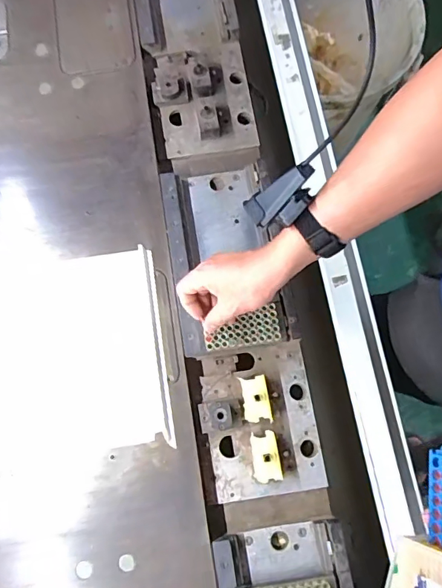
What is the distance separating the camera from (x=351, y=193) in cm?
42.9

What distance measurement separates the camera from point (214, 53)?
0.778m

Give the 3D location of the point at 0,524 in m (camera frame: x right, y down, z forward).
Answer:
(-0.277, 0.290, 0.538)

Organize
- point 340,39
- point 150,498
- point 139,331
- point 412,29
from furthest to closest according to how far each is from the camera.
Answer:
point 340,39
point 412,29
point 139,331
point 150,498

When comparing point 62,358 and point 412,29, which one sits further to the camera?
point 412,29

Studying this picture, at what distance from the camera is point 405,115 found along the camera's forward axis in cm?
38.5

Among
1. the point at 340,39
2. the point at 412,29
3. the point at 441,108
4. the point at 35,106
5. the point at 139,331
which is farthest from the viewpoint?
the point at 340,39

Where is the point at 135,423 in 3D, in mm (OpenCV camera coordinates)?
(-112, 170, 574)

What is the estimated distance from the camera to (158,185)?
665 millimetres

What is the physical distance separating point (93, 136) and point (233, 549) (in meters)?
0.609

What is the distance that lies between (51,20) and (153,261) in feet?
1.427

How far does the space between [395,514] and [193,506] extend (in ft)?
0.780

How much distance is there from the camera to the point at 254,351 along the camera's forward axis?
0.622 m

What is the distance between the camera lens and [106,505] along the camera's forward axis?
54.6 cm

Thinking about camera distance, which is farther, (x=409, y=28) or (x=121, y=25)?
(x=409, y=28)

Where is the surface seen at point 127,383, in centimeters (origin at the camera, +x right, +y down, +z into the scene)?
(-12.6, 12.1, 59.3)

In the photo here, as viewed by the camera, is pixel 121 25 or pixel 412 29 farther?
pixel 412 29

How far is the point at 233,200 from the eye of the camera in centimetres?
68.7

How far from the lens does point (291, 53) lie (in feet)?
2.295

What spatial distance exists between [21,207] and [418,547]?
2.080 feet

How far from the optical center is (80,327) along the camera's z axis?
612mm

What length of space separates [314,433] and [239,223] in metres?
0.317

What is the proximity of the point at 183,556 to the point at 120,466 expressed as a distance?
13.4 centimetres
